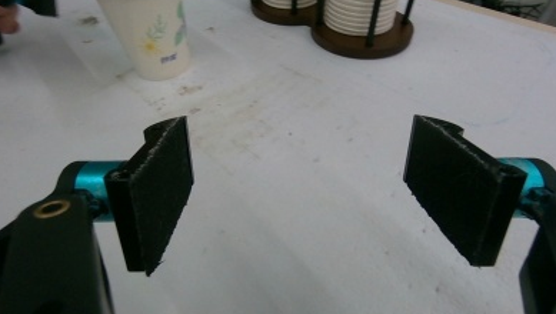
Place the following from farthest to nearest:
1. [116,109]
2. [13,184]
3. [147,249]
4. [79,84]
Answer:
[79,84] → [116,109] → [13,184] → [147,249]

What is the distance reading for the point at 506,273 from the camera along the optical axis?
16.4cm

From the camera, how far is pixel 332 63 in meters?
0.298

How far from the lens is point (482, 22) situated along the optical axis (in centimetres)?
34.9

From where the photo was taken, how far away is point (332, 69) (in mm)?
292

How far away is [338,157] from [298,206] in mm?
50

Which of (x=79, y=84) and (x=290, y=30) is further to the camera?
(x=290, y=30)

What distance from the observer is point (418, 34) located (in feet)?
1.090

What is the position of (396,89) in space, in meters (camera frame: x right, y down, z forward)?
(0.103, -0.059, 0.270)

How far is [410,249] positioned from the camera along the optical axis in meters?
0.173

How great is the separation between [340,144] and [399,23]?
0.185 metres

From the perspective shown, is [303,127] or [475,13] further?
[475,13]

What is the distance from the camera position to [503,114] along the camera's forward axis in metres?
0.245

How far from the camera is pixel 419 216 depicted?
0.187 metres

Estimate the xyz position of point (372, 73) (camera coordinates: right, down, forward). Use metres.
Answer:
(0.087, -0.077, 0.286)

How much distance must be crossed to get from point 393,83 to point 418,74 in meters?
0.028

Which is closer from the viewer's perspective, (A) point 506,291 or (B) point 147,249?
(B) point 147,249

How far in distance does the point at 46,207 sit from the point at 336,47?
11.27 inches

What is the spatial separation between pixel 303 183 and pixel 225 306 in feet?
0.285

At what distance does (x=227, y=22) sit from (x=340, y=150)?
23.2cm

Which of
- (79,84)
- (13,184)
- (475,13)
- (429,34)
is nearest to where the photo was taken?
(13,184)

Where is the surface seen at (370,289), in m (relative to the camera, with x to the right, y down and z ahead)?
(0.047, 0.067, 0.160)

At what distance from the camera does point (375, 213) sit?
0.189 m
